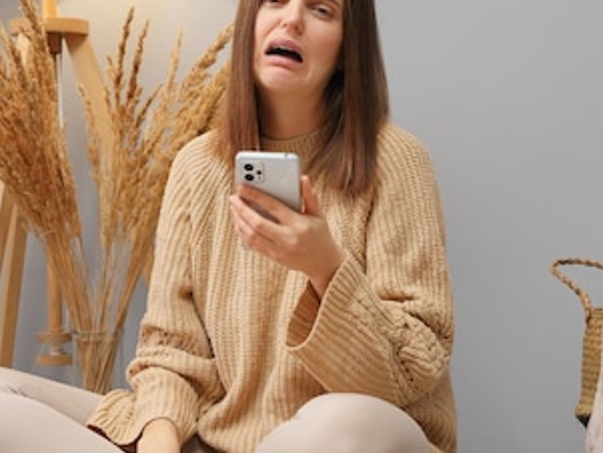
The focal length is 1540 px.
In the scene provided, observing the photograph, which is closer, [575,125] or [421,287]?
[421,287]

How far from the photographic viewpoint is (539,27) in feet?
7.40

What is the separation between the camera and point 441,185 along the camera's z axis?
2.34 m

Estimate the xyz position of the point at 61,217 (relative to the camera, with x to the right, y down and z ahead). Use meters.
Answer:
(-0.36, -0.01, 2.32)

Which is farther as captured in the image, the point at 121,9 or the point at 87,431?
the point at 121,9

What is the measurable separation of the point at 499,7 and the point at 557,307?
0.45 meters

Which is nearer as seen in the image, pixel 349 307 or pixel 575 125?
pixel 349 307

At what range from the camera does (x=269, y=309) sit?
1706mm

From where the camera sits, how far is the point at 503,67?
229 cm

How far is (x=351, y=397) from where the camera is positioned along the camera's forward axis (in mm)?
1482

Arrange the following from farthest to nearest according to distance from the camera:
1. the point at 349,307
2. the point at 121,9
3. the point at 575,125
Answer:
the point at 121,9 → the point at 575,125 → the point at 349,307

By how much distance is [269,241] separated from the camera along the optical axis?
149 cm

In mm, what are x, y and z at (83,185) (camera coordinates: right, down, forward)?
(-386, -73, 2708)

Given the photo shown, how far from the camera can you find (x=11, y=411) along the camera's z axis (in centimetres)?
164

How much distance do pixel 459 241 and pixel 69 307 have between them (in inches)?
24.0

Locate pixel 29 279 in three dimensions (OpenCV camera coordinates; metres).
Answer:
(-0.49, 0.10, 2.77)

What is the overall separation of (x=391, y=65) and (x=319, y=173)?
0.68 meters

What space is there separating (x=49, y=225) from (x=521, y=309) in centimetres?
72

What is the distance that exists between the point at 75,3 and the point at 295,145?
1.07 metres

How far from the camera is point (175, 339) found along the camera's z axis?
67.9 inches

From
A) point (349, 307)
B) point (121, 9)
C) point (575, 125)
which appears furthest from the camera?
point (121, 9)

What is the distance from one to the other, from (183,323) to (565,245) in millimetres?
723

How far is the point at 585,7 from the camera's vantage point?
222 centimetres
